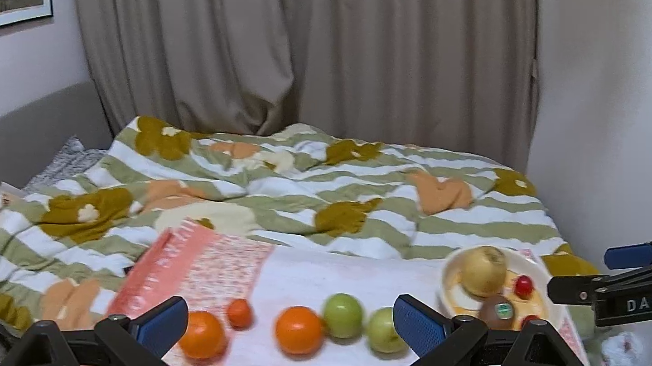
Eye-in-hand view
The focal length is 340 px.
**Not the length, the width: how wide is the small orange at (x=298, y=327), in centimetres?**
~5.5 cm

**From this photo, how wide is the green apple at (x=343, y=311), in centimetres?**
~4.7 cm

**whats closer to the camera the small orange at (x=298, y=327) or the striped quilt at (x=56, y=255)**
the small orange

